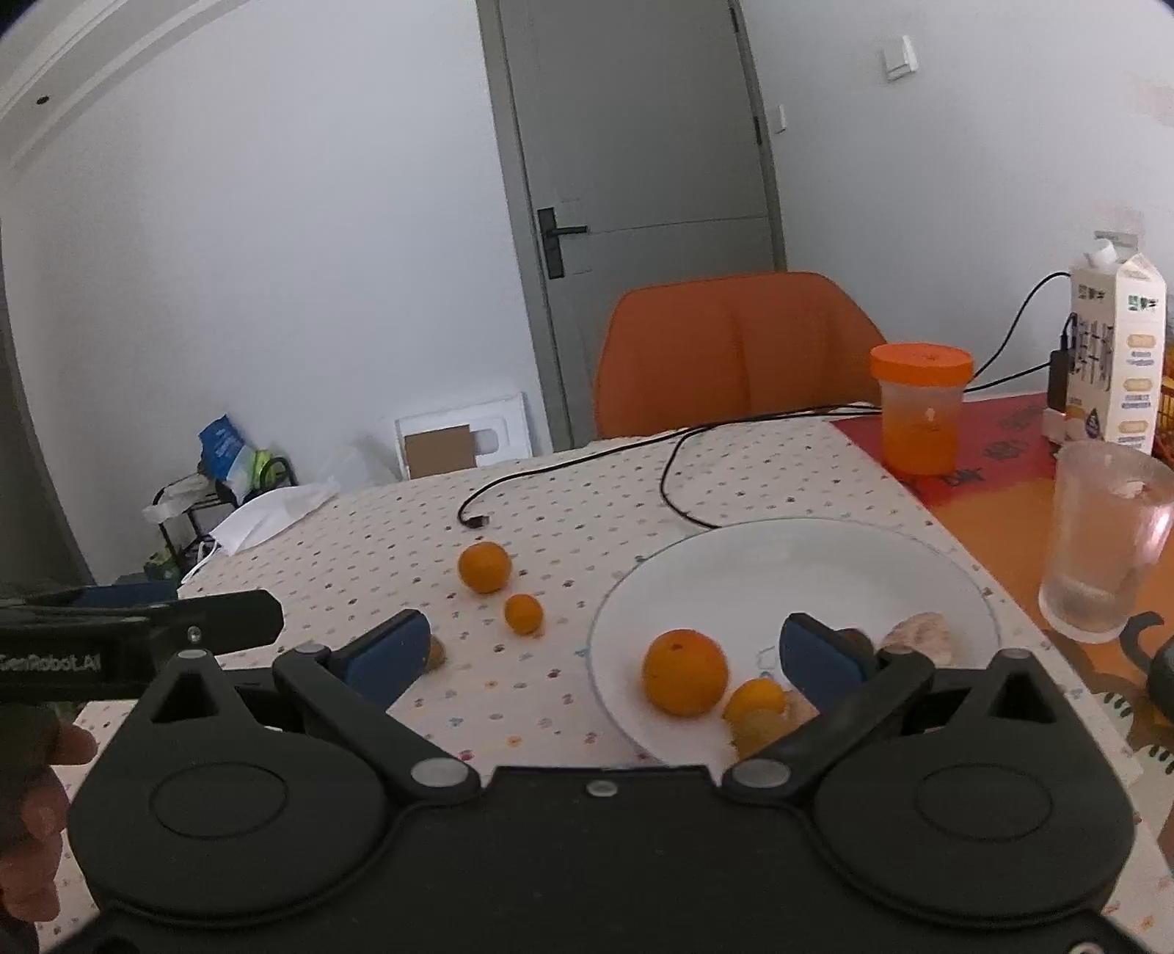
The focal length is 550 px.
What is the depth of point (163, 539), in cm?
167.5
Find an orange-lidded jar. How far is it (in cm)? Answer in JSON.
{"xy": [923, 379], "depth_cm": 40.1}
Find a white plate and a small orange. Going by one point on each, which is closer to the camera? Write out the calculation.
White plate: at (731, 584), depth: about 32.0 cm
Small orange: at (687, 674), depth: about 23.4 cm
Compare the depths: 23.4 < 32.0
Closer to the camera: small orange
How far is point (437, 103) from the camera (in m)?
1.410
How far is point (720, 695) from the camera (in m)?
0.238
